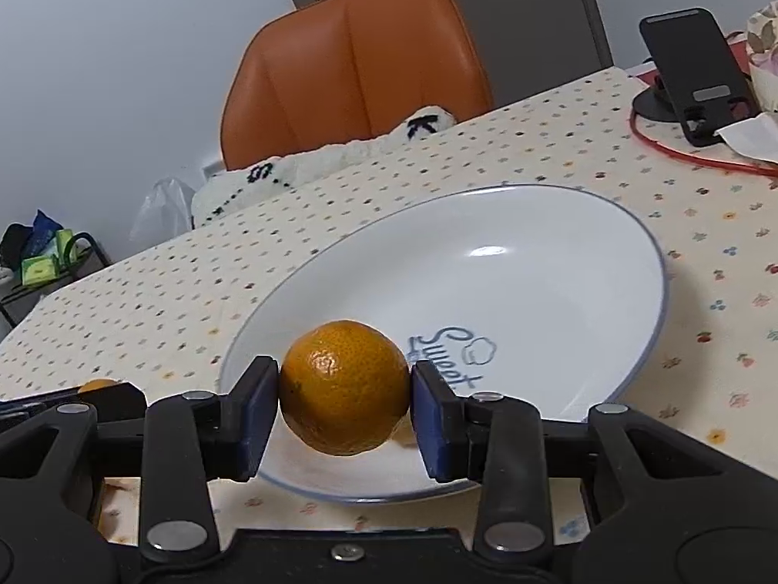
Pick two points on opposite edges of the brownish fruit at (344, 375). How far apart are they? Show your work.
Physical size ≈ 3.2 cm
Edges: (344, 320), (344, 454)
Apparent size = 454 - 320 = 134 px
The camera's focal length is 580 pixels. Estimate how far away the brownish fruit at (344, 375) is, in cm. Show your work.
Distance from the camera = focal length × physical size / apparent size = 580 × 3.2 / 134 = 13.9 cm
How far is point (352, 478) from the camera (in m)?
0.22
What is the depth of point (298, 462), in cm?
22.4
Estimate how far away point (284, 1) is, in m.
1.64
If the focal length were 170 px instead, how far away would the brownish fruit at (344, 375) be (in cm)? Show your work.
Distance from the camera = focal length × physical size / apparent size = 170 × 3.2 / 134 = 4.1 cm
